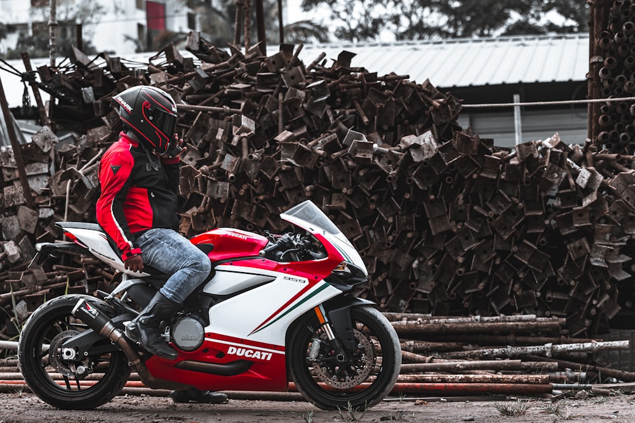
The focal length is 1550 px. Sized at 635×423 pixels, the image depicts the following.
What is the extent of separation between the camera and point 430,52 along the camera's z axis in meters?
38.8

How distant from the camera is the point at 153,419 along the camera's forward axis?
9.91 m

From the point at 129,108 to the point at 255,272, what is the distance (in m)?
1.38

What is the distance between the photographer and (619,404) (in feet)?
37.1

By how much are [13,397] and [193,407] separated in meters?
1.69

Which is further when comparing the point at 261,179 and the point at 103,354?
the point at 261,179

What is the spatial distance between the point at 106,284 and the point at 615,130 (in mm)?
6016

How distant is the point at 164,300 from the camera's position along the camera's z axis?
10023mm

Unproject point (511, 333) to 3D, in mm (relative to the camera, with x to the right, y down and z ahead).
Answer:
(1781, 1125, 14273)

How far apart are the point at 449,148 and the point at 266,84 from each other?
3.12 metres

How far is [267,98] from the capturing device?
1689cm

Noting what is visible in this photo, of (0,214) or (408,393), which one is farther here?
(0,214)

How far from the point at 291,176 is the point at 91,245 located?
5.17 m

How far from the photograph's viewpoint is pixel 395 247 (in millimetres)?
15391

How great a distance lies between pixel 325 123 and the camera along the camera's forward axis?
16.9 m

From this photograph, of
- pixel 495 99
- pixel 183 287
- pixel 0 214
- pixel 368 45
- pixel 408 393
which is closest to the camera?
pixel 183 287

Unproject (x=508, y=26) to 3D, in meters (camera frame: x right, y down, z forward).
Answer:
(8.79, -8.54, 71.62)

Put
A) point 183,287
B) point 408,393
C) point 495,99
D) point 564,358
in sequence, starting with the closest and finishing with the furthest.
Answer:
point 183,287, point 408,393, point 564,358, point 495,99

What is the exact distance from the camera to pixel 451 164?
14.9 meters

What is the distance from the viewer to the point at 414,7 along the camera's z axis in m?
75.3

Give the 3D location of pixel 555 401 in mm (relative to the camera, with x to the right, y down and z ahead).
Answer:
(1796, 1435, 11711)

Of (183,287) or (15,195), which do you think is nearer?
(183,287)

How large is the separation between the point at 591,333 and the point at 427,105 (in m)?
3.26
